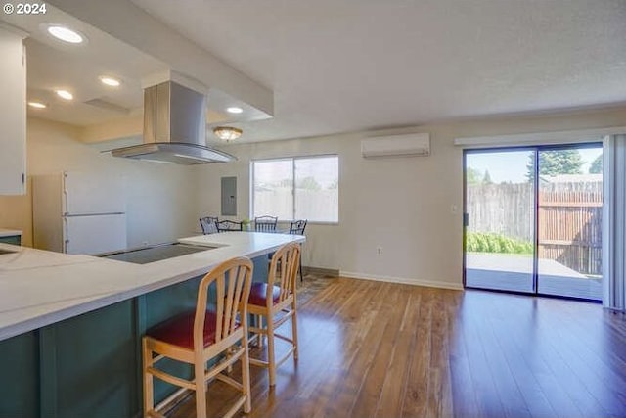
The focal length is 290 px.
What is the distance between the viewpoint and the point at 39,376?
120cm

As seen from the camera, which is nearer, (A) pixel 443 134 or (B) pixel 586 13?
(B) pixel 586 13

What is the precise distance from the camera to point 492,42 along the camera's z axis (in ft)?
6.79

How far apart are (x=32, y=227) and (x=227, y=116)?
3.12 meters

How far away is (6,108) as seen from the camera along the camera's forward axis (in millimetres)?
1630

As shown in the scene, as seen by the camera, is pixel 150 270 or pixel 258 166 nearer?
pixel 150 270

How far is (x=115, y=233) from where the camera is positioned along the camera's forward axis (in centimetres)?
406

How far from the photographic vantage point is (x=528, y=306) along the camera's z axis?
355 centimetres

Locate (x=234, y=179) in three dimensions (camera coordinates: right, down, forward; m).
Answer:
(-1.58, -0.59, 5.92)

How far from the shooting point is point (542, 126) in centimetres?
379

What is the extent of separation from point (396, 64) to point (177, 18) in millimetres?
1628

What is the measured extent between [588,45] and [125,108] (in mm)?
4367

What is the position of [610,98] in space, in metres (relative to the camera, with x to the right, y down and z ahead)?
(3.21, -1.19, 3.17)

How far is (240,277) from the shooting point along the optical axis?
5.21ft

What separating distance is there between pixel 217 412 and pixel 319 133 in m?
4.08

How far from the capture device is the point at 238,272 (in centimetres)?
158

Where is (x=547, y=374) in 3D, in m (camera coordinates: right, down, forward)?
(1.73, 1.22, 2.17)

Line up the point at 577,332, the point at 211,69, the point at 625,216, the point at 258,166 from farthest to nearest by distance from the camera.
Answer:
1. the point at 258,166
2. the point at 625,216
3. the point at 577,332
4. the point at 211,69

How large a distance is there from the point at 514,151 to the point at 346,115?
2.36 meters

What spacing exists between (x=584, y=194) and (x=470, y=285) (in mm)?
1818

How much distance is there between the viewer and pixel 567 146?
3.77 meters

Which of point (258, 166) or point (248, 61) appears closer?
point (248, 61)

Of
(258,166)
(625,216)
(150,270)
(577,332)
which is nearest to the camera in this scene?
(150,270)
